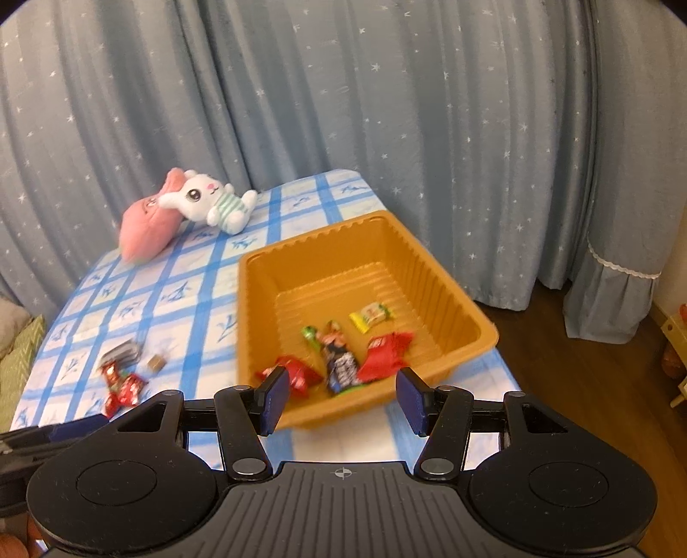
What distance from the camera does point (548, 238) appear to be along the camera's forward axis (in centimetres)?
113.1

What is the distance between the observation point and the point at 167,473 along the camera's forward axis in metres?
0.050

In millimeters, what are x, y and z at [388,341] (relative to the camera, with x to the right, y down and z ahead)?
(43, 41, 298)

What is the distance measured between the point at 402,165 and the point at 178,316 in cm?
70.8

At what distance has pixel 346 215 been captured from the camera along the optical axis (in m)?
0.573

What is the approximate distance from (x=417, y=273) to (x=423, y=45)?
0.751 meters

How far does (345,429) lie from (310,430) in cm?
3.3

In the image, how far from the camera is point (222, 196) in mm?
584

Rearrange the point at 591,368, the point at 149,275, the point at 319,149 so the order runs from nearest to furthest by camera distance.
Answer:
1. the point at 149,275
2. the point at 319,149
3. the point at 591,368

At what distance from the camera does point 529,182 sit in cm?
89.1

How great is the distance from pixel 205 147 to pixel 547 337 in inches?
53.72

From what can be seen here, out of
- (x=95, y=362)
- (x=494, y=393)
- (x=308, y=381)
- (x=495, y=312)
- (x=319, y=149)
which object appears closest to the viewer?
(x=494, y=393)

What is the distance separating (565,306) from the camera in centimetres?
114.4

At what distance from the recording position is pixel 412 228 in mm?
980

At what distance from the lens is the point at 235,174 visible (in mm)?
781

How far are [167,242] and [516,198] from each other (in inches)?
41.50

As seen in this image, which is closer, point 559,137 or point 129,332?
point 129,332

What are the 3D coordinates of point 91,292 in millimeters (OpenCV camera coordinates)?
(-601, -13, 601)

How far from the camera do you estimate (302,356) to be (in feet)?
1.135

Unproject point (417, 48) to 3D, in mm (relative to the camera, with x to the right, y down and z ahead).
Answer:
(203, -672, 660)

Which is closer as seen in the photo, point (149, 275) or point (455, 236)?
point (149, 275)

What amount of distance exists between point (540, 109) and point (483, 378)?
0.926 m

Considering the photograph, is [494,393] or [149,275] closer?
[494,393]
